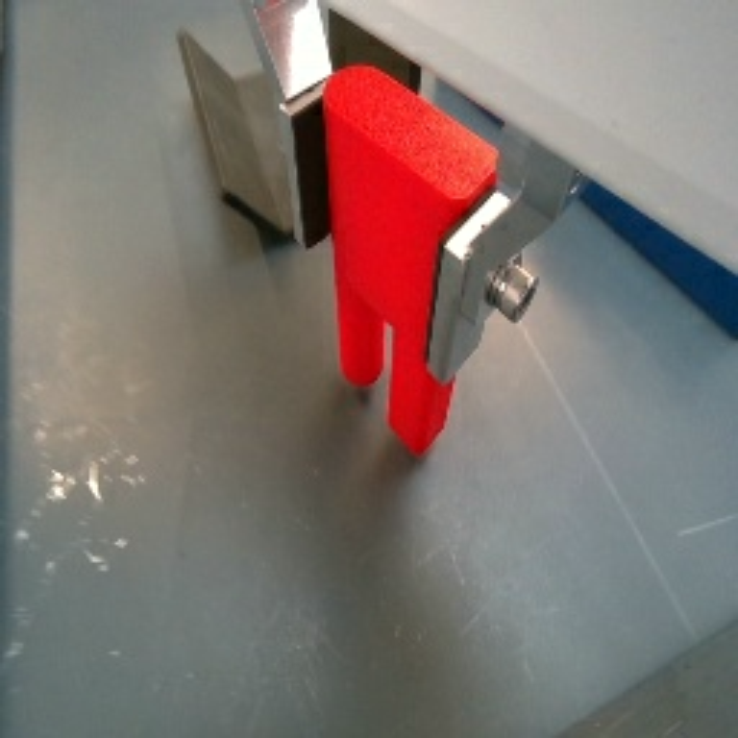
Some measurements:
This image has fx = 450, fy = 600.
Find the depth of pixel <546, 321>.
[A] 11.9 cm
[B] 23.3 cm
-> B
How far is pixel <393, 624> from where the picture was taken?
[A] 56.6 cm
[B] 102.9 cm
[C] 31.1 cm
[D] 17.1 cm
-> D
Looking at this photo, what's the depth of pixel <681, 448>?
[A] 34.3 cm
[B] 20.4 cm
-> B
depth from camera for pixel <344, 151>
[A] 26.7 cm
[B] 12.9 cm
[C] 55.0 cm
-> B
